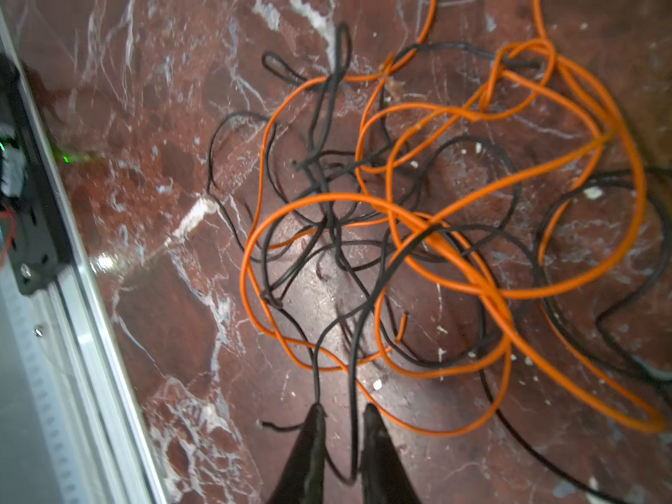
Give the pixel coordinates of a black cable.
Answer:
(353,393)

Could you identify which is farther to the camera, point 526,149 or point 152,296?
point 152,296

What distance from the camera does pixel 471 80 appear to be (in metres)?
0.115

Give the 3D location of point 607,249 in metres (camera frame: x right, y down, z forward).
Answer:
(0.098, -0.001, 0.100)

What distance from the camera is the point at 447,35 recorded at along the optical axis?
11.9 centimetres

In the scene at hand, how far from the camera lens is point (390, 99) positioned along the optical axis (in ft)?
0.421

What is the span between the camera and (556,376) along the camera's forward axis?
0.270ft

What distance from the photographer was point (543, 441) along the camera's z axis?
0.362 feet

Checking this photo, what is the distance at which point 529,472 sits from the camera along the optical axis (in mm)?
112

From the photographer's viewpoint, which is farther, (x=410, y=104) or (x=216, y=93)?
(x=216, y=93)

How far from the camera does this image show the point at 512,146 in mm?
111

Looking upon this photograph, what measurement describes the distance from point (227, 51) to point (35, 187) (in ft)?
0.654

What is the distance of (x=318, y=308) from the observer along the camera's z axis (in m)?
0.147

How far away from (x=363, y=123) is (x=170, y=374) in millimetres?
192

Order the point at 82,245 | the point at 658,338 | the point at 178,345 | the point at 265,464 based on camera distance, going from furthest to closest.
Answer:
the point at 82,245
the point at 178,345
the point at 265,464
the point at 658,338

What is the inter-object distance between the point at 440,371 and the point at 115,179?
0.795 ft

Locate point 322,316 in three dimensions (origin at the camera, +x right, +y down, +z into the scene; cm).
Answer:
(-0.7, 3.1, 14.6)

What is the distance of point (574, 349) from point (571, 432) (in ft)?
0.106
